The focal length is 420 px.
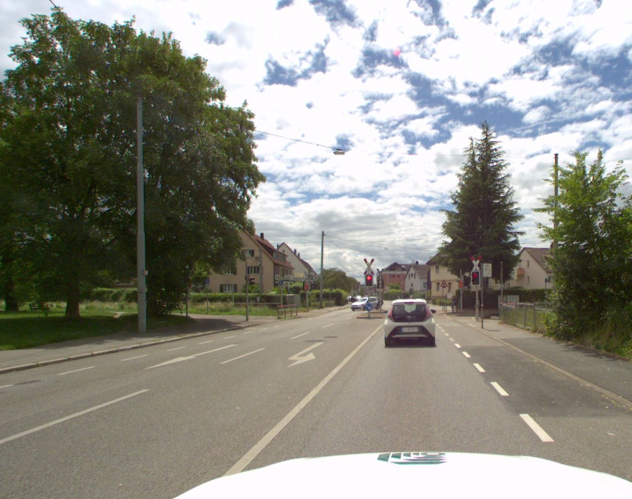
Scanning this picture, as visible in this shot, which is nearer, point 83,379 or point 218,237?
point 83,379

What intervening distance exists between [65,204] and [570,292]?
20109 millimetres

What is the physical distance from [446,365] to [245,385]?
4097 millimetres

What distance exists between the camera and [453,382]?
22.4ft

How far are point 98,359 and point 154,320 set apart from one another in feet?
45.4

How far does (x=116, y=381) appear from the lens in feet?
29.0

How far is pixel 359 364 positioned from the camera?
357 inches

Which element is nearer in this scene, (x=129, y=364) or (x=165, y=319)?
(x=129, y=364)

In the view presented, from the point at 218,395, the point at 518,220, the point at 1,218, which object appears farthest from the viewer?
the point at 518,220

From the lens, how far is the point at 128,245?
70.4 feet

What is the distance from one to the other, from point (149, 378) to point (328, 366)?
3537mm

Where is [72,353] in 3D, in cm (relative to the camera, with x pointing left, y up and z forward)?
(677, -305, 1354)

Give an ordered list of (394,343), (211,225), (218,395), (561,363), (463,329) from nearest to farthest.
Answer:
(218,395), (561,363), (394,343), (463,329), (211,225)

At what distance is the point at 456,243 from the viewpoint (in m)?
37.3

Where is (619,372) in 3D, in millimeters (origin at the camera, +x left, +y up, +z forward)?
(-5584, -2207, 6531)

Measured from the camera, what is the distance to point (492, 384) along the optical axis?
6.34m

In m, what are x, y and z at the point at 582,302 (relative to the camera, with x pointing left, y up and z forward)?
(-8.44, -1.57, 11.66)

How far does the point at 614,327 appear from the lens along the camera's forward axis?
9743 millimetres

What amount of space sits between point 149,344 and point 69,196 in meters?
8.16

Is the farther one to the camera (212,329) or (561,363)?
(212,329)

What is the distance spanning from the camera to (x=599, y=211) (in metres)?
10.7

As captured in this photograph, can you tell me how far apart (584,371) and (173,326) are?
21.2 m

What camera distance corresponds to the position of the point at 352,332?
18.0m
